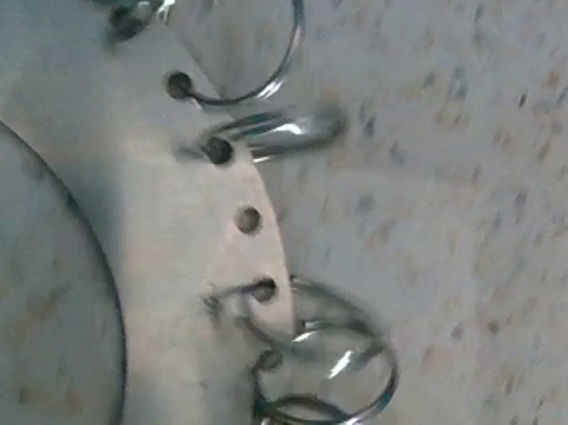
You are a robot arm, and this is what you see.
How far is the point at column 491, row 250 from me, looking through this camera? Use centimeters. That's 12.4 centimeters.
Checking: how far is the point at column 329, row 236 from my camera right now? Use centimeters. It's 11.3 centimeters away.
Tell me the distance between the camera and the point at column 525, row 405. Use centimeters. Somewhere near 12.6 centimeters.
How far is the point at column 391, row 355 from me, looking through this camera? Use centimeters. Its depth is about 11.6 centimeters.
Give me the direct distance from the point at column 76, row 271 to the point at column 391, row 355. Use centimeters. Around 5.6 centimeters, point to point.
Give the 3D distance separating the point at column 329, row 236 and the point at column 525, row 405. Use centimeters. roughly 5.6 centimeters
How far is the point at column 76, row 271 from me, looking through this camera? Use centimeters. It's 9.9 centimeters away.
Give the 3D distance separating the point at column 491, row 250 and the point at column 74, row 32. Use centimeters. Somewhere around 8.2 centimeters.
